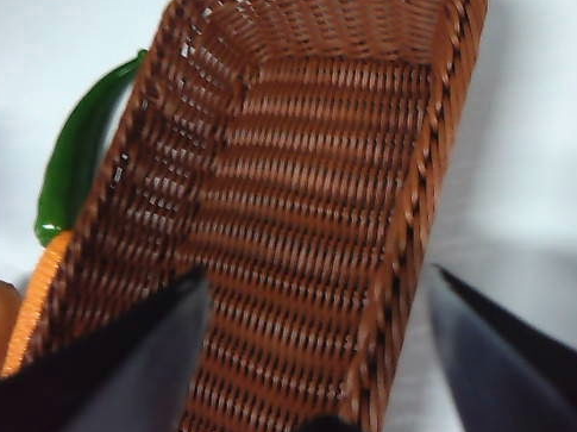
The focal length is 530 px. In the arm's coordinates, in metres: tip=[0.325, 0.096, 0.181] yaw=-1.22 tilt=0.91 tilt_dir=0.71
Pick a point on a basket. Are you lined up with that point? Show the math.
Basket: at (298, 189)
Where the gripper would land if lowered vertically: (453, 376)
Gap right in the image ≈ -0.073 m
Gap up in the image ≈ 0.099 m
Image right, in the arm's axes = (cos(yaw), sin(yaw)) = (cos(-1.22), sin(-1.22)) = (0.344, -0.939)
Image up, in the arm's axes = (-sin(yaw), cos(yaw)) = (0.939, 0.344)
Move = gap right × image right + gap up × image up = -0.073 × (0.344, -0.939) + 0.099 × (0.939, 0.344) = (0.068, 0.103) m
New position = tip + move = (0.325, 0.096) + (0.068, 0.103) = (0.393, 0.199) m
Length of the move = √(0.068² + 0.103²) = 0.123 m
Lined up (within 0.02 m)? 0.123 ≥ 0.02, so no
